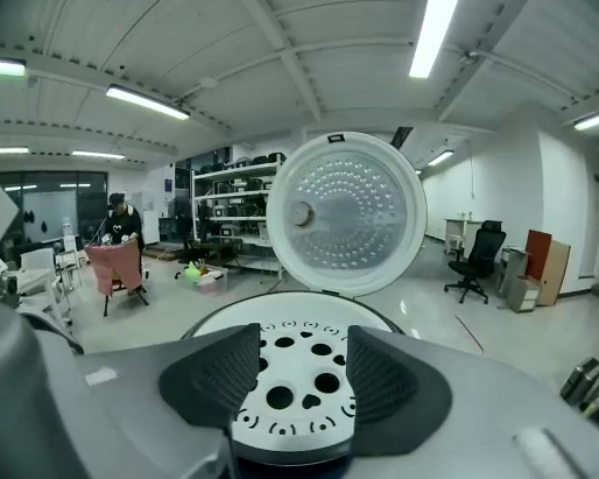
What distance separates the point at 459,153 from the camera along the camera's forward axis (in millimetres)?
2939

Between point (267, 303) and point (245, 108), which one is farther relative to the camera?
point (245, 108)

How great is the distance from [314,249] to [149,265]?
459.0 centimetres

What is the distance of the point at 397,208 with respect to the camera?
9.25 inches

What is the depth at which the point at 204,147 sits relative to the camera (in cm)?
361.4

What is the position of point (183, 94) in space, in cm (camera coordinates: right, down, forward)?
(-168.4, -207.1, 185.0)

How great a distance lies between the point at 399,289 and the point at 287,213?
2553 mm

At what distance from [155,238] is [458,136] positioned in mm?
8399

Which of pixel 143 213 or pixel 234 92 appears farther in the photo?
pixel 143 213

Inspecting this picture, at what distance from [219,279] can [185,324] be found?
0.827 m

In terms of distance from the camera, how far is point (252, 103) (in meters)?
2.385

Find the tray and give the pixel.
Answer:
[293,366]

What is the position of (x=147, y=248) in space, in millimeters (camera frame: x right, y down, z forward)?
(-4525, 271, 4338)

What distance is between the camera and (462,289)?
197.2 cm

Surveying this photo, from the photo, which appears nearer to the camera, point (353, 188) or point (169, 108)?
point (353, 188)

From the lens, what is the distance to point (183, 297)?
6.826ft

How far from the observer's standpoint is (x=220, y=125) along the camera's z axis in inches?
117.75

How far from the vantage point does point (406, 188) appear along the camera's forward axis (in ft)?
0.725
